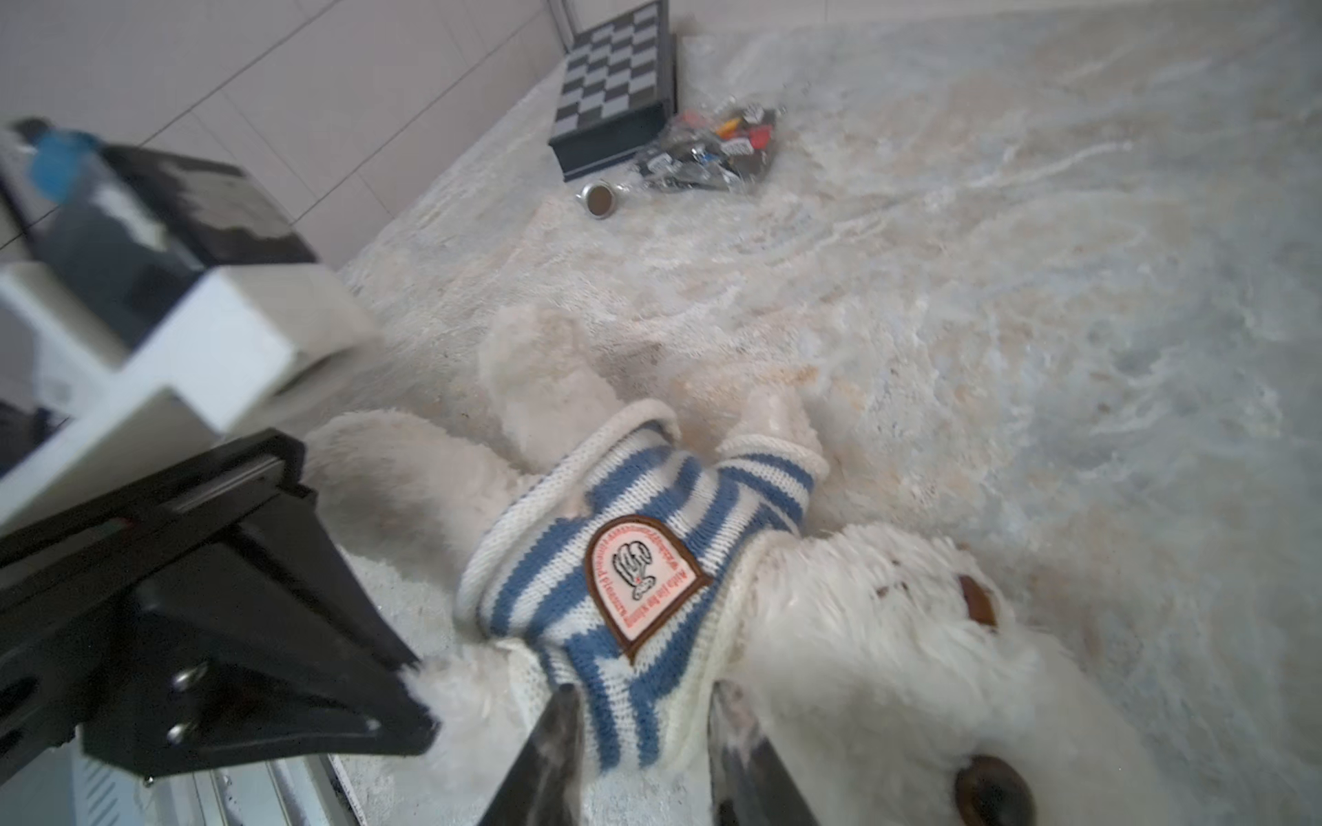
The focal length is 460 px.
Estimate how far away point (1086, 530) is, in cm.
19.5
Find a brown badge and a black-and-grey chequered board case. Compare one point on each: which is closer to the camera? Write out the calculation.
Brown badge: at (644, 575), depth ≈ 14.4 cm
Black-and-grey chequered board case: at (617, 93), depth ≈ 46.6 cm
Compare the depths: 14.4 < 46.6
Closer: brown badge
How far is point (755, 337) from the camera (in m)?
0.303
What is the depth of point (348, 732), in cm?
13.5
